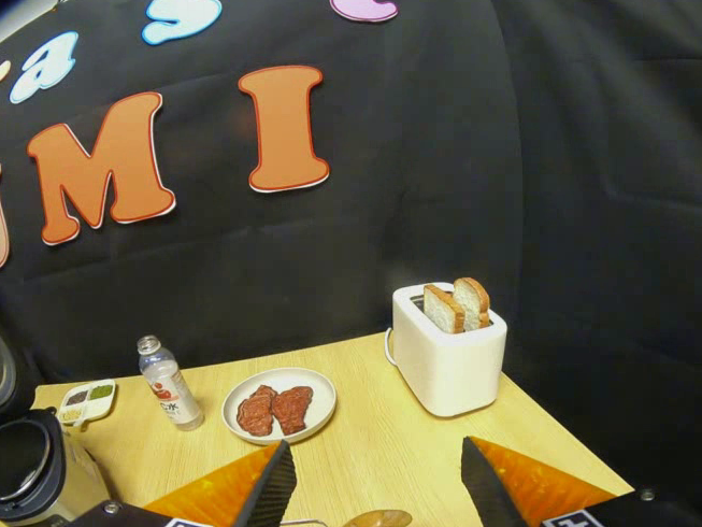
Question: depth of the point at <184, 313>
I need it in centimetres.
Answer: 72.1 centimetres

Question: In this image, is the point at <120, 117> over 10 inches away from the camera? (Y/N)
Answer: Y

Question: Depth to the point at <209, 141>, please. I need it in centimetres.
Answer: 63.0 centimetres

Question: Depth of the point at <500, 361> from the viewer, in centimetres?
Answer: 45.3 centimetres

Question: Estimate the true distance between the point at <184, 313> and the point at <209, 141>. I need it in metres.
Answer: 0.434 metres

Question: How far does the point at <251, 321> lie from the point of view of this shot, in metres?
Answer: 0.765 metres

